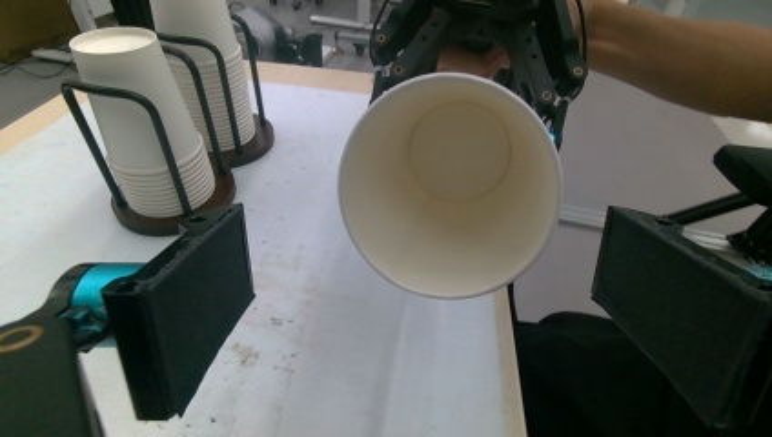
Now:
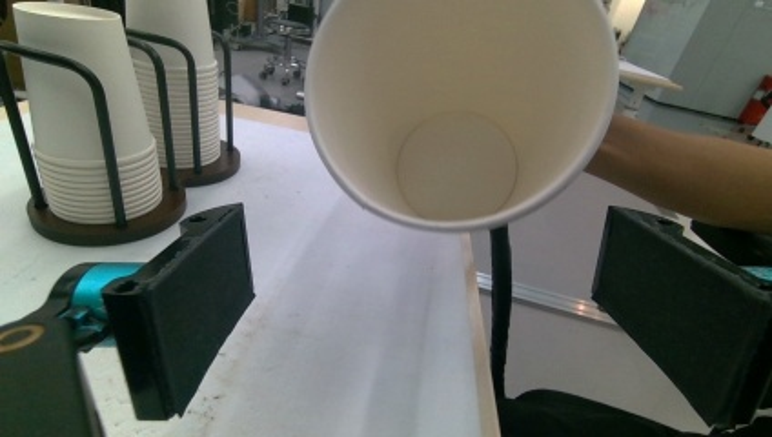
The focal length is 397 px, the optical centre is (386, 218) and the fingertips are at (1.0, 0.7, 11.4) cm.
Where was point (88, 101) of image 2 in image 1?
[147, 122]
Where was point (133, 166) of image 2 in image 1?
[190, 166]
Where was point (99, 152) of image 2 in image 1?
[162, 160]
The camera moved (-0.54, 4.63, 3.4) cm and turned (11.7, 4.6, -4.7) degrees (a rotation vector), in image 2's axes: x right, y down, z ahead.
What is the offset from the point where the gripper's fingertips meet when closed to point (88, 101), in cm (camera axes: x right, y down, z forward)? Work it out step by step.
Same point in image 1: (147, 122)
Lens distortion: small
Without the rotation = (147, 122) rotated by (-11.7, -4.6, 4.7) degrees = (116, 181)
Disparity in y = 181 - 101 = 80 px
Pixels from centre = 181 - 218 = -37 px
Depth = (focal length · move down - pixels from centre · move ahead) / disparity = (397 · 4.63 - (-37) · 3.4) / 80 = (1838.11 - (-125.8)) / 80 = 1963.91 / 80 = 24.5 cm
Right of the camera ≈ -18.6 cm
Down from the camera ≈ -7.4 cm
From the fingertips = (right, down, depth) - fingertips = (-18.6, -7.4, 24.5) - (1.0, 0.7, 11.4) = (-19.6, -8.1, 13.1) cm
Would the fingertips close on that exact spot? no
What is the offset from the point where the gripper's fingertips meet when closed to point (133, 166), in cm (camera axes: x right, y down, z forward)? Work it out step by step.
Same point in image 1: (190, 166)
Lens distortion: small
Without the rotation = (190, 166) rotated by (-11.7, -4.6, 4.7) degrees = (153, 229)
Disparity in y = 229 - 166 = 63 px
Pixels from centre = 229 - 218 = 11 px
Depth = (focal length · move down - pixels from centre · move ahead) / disparity = (397 · 4.63 - 11 · 3.4) / 63 = (1838.11 - 37.4) / 63 = 1800.71 / 63 = 28.6 cm
Right of the camera ≈ -18.4 cm
Down from the camera ≈ -3.8 cm
From the fingertips = (right, down, depth) - fingertips = (-18.4, -3.8, 28.6) - (1.0, 0.7, 11.4) = (-19.4, -4.5, 17.2) cm
Would the fingertips close on that exact spot? no
